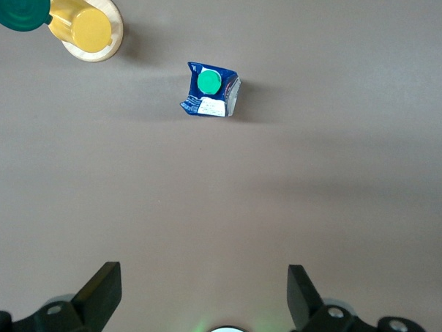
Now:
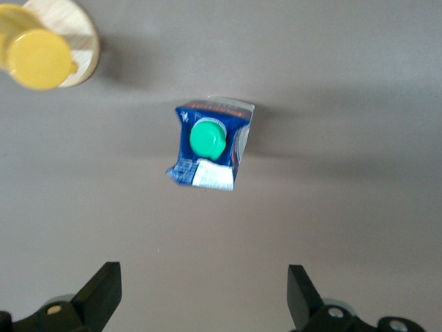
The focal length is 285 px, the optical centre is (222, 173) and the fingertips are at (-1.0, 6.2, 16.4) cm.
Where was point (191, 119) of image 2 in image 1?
[198, 70]
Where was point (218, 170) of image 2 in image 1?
[215, 103]
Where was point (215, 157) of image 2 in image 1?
[213, 93]
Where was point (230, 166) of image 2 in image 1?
[223, 100]
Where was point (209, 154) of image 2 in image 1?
[209, 91]
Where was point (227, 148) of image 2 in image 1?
[221, 88]
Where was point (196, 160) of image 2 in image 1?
[200, 98]
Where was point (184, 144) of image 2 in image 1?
[193, 85]
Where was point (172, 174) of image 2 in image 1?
[184, 105]
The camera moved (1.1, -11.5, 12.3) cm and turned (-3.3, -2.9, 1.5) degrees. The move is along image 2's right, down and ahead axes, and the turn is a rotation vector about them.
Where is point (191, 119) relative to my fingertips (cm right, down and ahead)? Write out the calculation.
Same point in image 1: (198, 70)
Lens distortion: small
With the camera's turn undone = (198, 70) rotated by (3.3, 2.9, -1.5) degrees = (209, 52)
Disparity in y = 52 − 119 = -67 px
Pixels from centre = 52 − 173 = -121 px
Depth = (focal length × move down − pixels from centre × move ahead) / disparity = (285 × (-11.5) − (-121) × 12.3) / (-67) = (-3277.5 − (-1488.3)) / (-67) = -1789.2 / (-67) = 26.7 cm
Right of the camera = (x − centre x) × depth / focal length = (191 − 222) × 26.7 / 285 = -2.9 cm
Down from the camera = (y − centre y) × depth / focal length = (119 − 173) × 26.7 / 285 = -5.1 cm
Offset = (right, down, depth) − fingertips = (-2.9, -5.1, 26.7) − (-1.0, 6.2, 16.4) = (-1.9, -11.3, 10.3) cm
Would the fingertips close on that exact spot? no
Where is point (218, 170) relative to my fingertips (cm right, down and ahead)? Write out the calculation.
Same point in image 1: (215, 103)
Lens distortion: small
With the camera's turn undone = (215, 103) rotated by (3.3, 2.9, -1.5) degrees = (227, 85)
Disparity in y = 85 − 170 = -85 px
Pixels from centre = 85 − 173 = -88 px
Depth = (focal length × move down − pixels from centre × move ahead) / disparity = (285 × (-11.5) − (-88) × 12.3) / (-85) = (-3277.5 − (-1082.4)) / (-85) = -2195.1 / (-85) = 25.8 cm
Right of the camera = (x − centre x) × depth / focal length = (218 − 222) × 25.8 / 285 = -0.4 cm
Down from the camera = (y − centre y) × depth / focal length = (170 − 173) × 25.8 / 285 = -0.3 cm
Offset = (right, down, depth) − fingertips = (-0.4, -0.3, 25.8) − (-1.0, 6.2, 16.4) = (0.6, -6.5, 9.4) cm
Would the fingertips close on that exact spot? no
